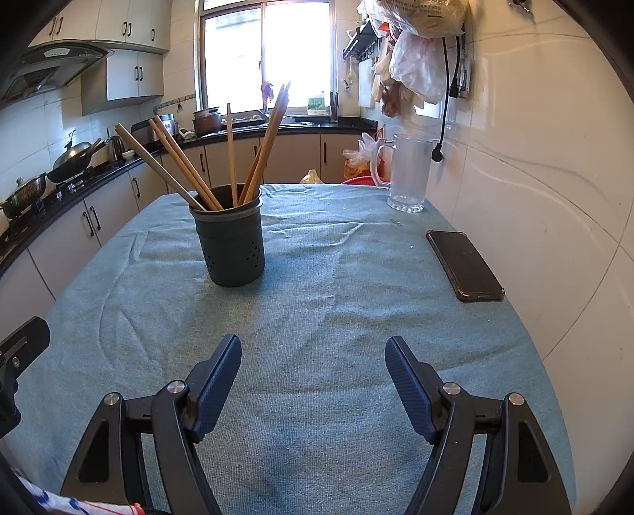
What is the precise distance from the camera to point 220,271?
269 millimetres

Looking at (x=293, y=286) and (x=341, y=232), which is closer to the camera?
(x=293, y=286)

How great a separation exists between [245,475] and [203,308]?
184 millimetres

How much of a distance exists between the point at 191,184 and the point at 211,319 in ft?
0.507

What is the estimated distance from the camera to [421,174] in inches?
16.39

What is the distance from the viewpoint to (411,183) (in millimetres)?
432

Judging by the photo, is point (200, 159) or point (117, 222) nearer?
point (117, 222)

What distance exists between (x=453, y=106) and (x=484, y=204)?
0.301 m

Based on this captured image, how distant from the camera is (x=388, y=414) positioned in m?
0.164

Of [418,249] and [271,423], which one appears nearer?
[271,423]

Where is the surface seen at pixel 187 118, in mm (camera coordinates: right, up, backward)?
(-1086, 1347, -1580)

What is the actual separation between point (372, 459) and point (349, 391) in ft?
0.207

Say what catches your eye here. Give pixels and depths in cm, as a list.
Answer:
- tabletop (317,317): 24.8 cm
- dark holder (234,246): 25.1 cm
- chopsticks (231,158): 26.5 cm

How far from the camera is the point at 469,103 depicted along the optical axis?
0.395 metres

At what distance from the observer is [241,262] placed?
26.8 centimetres

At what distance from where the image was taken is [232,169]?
10.52 inches

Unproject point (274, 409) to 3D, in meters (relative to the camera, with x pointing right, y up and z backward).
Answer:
(-0.030, -0.107, -0.170)

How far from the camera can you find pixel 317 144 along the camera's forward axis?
1.327m
